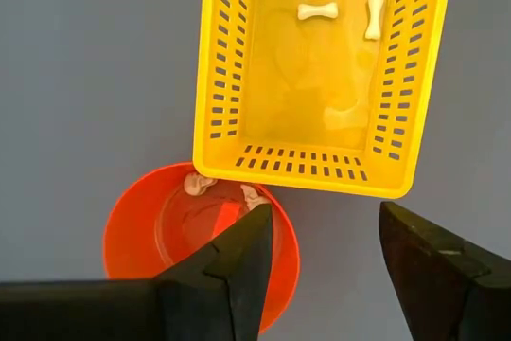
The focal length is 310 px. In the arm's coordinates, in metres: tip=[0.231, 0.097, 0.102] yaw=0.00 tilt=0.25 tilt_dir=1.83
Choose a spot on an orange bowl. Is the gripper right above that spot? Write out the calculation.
Orange bowl: at (165, 223)
Where the gripper would land: (322, 193)
Gap right in the image ≈ -0.110 m
Gap up in the image ≈ -0.032 m
Image right, in the arm's axes = (cos(yaw), sin(yaw)) = (cos(0.00), sin(0.00)) = (1.000, 0.000)
Image up, in the arm's axes = (-sin(yaw), cos(yaw)) = (0.000, 1.000)
Move = gap right × image right + gap up × image up = -0.110 × (1.000, 0.000) + (-0.032) × (0.000, 1.000) = (-0.110, -0.032) m
New position = tip + move = (0.231, 0.097) + (-0.110, -0.032) = (0.121, 0.065) m
Distance to move = √((-0.110)² + (-0.032)²) = 0.115 m
Lined up (within 0.02 m)? 0.115 ≥ 0.02, so no
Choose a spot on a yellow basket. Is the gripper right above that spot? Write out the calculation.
Yellow basket: at (311, 102)
Where the gripper would land: (322, 193)
Gap right in the image ≈ -0.007 m
Gap up in the image ≈ 0.051 m
Image right, in the arm's axes = (cos(yaw), sin(yaw)) = (cos(0.00), sin(0.00)) = (1.000, 0.000)
Image up, in the arm's axes = (-sin(yaw), cos(yaw)) = (0.000, 1.000)
Move = gap right × image right + gap up × image up = -0.007 × (1.000, 0.000) + 0.051 × (0.000, 1.000) = (-0.007, 0.051) m
New position = tip + move = (0.231, 0.097) + (-0.007, 0.051) = (0.224, 0.148) m
Distance to move = √((-0.007)² + 0.051²) = 0.051 m
Lined up (within 0.02 m)? 0.051 ≥ 0.02, so no
